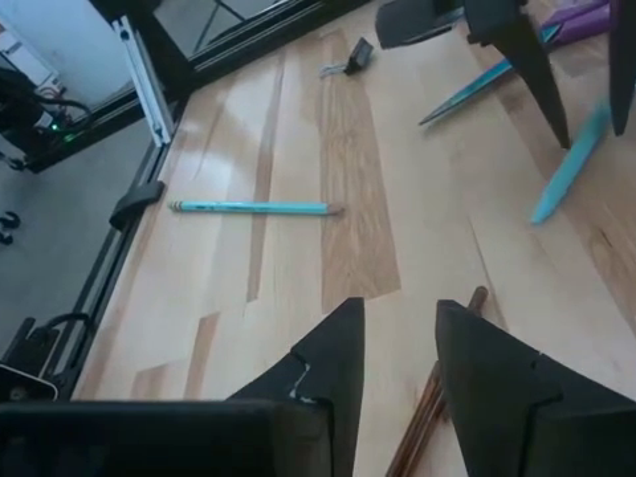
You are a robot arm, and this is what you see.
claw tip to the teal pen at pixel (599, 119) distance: 196 mm.
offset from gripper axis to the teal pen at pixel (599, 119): 121 mm right and 36 mm up.
